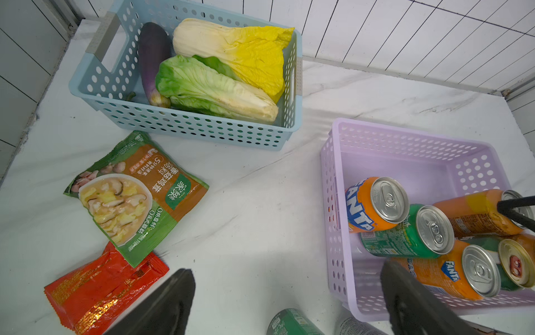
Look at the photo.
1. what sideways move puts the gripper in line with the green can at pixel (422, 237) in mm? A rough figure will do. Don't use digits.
right by one hundred seventy-two millimetres
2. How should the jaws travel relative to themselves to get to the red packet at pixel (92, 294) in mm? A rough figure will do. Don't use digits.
left by two hundred eight millimetres; down by one hundred twenty-six millimetres; forward by sixty-six millimetres
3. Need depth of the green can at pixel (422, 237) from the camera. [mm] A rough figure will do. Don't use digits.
two hundred twenty-two millimetres
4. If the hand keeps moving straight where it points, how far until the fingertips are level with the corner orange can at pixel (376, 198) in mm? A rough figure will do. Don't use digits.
one hundred twenty-six millimetres
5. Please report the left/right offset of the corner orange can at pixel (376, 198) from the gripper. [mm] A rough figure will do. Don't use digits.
right by one hundred twenty millimetres
